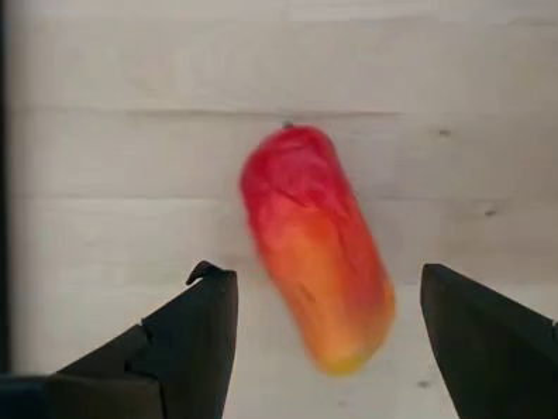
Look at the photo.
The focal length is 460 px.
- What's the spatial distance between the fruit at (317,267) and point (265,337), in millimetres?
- The distance separating the fruit at (317,267) and point (265,337) is roughly 72 mm.
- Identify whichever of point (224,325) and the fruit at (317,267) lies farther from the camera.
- Between point (224,325) and the fruit at (317,267), the one lying at greater depth is the fruit at (317,267).
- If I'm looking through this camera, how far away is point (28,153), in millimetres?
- The estimated depth of point (28,153) from the camera is 232 mm.
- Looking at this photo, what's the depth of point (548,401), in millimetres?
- Relative to the camera, point (548,401) sits at a depth of 62 mm.
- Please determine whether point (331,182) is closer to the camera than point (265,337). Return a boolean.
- true
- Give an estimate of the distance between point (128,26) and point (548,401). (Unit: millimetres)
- Point (128,26) and point (548,401) are 233 mm apart.
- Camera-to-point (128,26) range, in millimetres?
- Point (128,26) has a depth from the camera of 228 mm.
